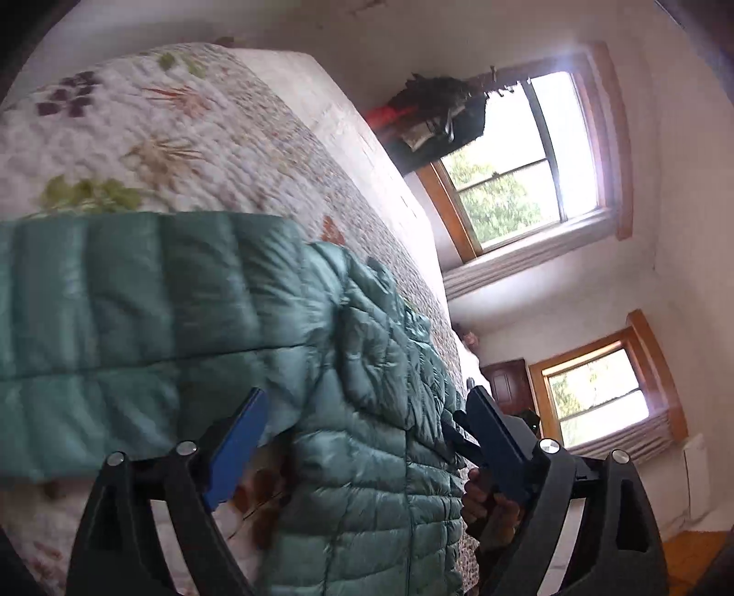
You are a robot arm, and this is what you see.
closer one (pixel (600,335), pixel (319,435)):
Pixel (319,435)
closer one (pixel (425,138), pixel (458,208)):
Pixel (425,138)
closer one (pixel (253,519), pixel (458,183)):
Pixel (253,519)
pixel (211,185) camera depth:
0.2 m
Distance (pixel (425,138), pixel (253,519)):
1.8 m
